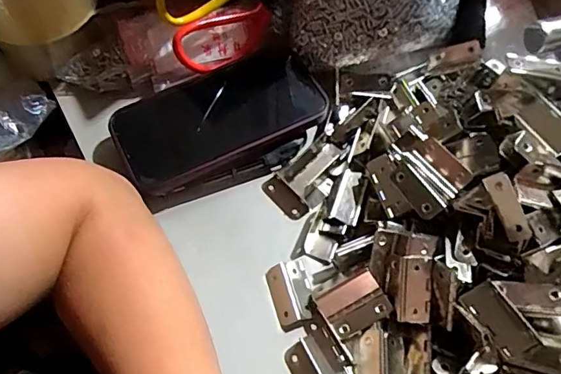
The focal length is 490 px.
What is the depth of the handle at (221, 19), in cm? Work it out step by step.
Edge pixels: (174, 55), (270, 15)
True span ≈ 8.7 cm
Apparent span = √((270 − 174)² + (55 − 15)²) = 104 px
Depth = focal length × true span / apparent span = 490 × 8.7 / 104 = 41.0 cm
